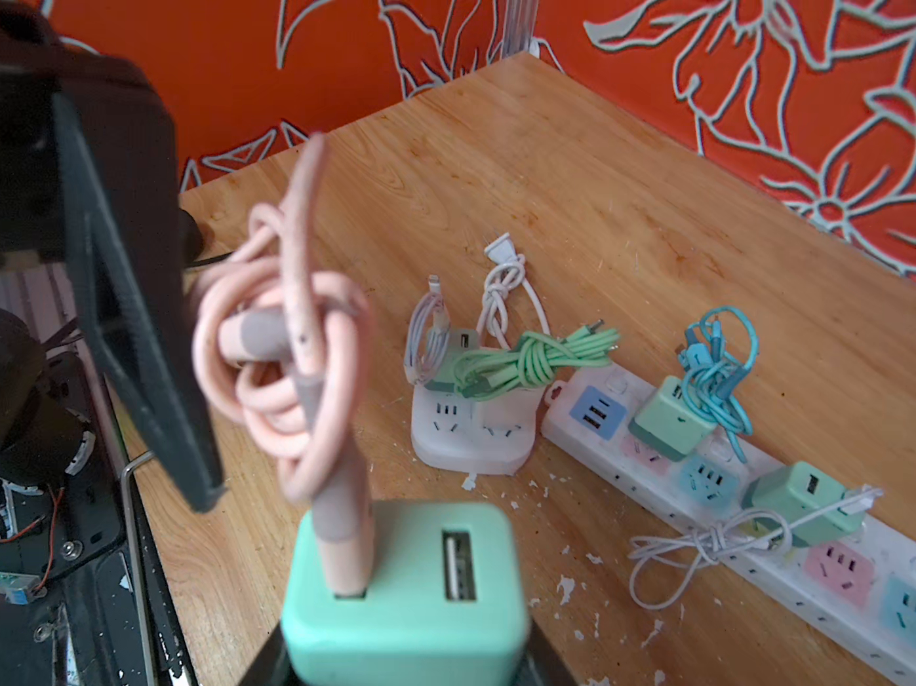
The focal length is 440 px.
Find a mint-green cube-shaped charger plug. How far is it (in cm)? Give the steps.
Pixel: (404, 659)
Opposite edges: (282, 615), (529, 619)
Span in the image = √((529 - 282)² + (619 - 615)²) = 247 px
Real span ≈ 4.0 cm
Distance = focal length × real span / span in the image = 440 × 4.0 / 247 = 7.1 cm
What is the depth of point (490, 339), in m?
0.424
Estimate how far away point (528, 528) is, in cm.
33.4
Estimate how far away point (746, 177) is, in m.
0.548
